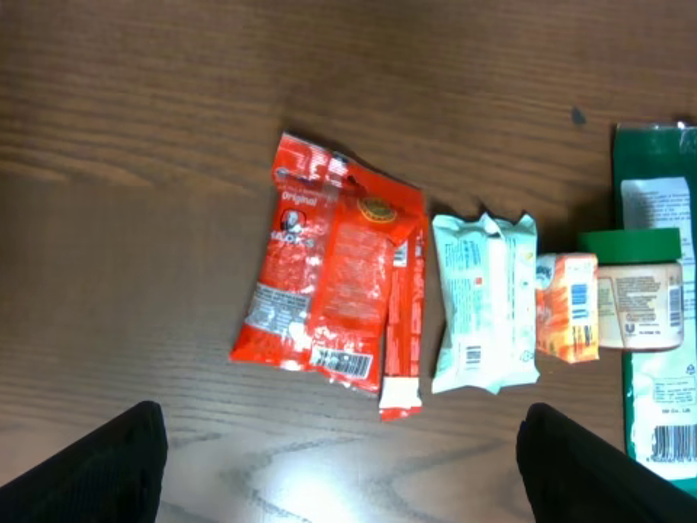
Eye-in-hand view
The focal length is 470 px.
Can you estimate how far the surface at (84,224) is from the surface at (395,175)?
The estimated distance from the surface at (84,224) to the surface at (395,175) is 0.233m.
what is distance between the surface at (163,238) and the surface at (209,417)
A straight line from the surface at (163,238) to the surface at (209,417) would be 0.138m long.
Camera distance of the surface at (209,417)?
The distance between the lens and the surface at (209,417) is 0.350m.
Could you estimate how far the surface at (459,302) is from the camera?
The depth of the surface at (459,302) is 0.341m.
